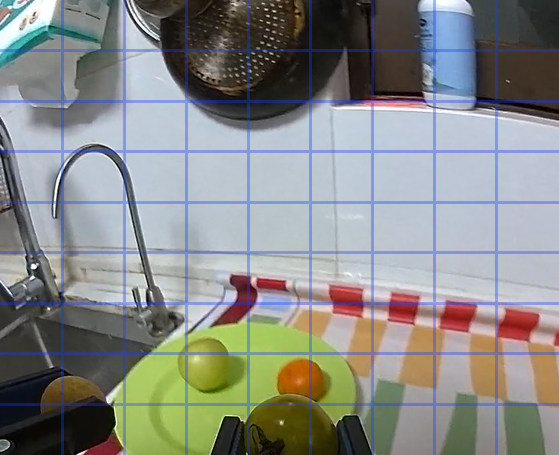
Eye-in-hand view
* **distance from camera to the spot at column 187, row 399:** 336 mm.
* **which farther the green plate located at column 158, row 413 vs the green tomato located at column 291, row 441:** The green plate.
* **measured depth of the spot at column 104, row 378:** 416 mm.
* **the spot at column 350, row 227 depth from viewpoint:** 462 mm.
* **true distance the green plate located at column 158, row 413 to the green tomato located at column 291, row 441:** 269 mm.
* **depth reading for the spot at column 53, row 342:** 510 mm.
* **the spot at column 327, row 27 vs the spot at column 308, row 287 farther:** The spot at column 308, row 287.
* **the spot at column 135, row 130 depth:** 536 mm.
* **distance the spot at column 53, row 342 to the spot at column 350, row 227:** 461 mm.
